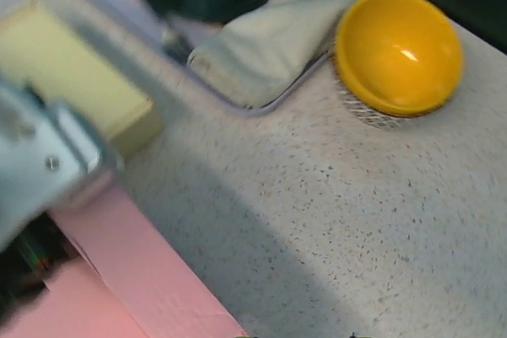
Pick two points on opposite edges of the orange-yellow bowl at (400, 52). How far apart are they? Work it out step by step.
True size ≈ 11.2 cm
Edge pixels: (342, 19), (455, 89)
Apparent size = sqrt((455 - 342)^2 + (89 - 19)^2) = 133 px
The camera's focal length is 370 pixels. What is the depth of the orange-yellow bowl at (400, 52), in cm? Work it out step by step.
Depth = focal length * true size / apparent size = 370 * 11.2 / 133 = 31.2 cm
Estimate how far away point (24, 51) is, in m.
0.308
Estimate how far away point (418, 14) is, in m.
0.321
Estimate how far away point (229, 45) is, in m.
0.346
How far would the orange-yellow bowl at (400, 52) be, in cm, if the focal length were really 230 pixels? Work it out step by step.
Depth = focal length * true size / apparent size = 230 * 11.2 / 133 = 19.4 cm
